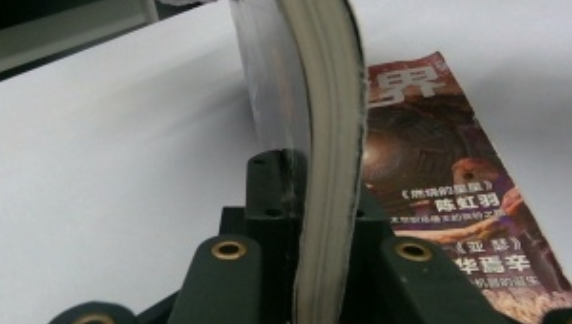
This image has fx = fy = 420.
distance from camera to the surface at (479, 195)? 197 mm.
What is the distance between the camera and the surface at (464, 222)? 183 mm.
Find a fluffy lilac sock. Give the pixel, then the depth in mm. Not found.
